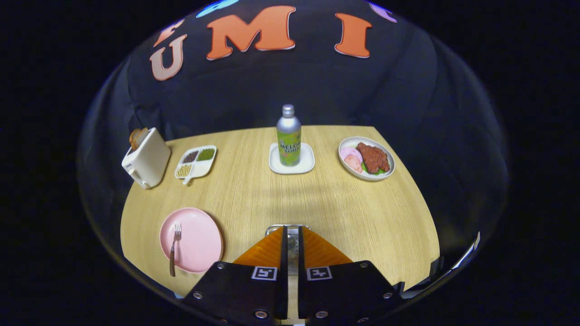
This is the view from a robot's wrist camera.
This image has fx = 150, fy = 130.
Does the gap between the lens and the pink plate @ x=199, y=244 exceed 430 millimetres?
No.

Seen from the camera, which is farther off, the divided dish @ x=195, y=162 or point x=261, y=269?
divided dish @ x=195, y=162

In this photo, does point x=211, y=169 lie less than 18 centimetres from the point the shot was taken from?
No.

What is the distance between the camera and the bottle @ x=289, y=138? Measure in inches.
13.2

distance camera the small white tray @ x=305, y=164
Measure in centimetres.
43.2

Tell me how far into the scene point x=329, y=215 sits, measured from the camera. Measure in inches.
12.7

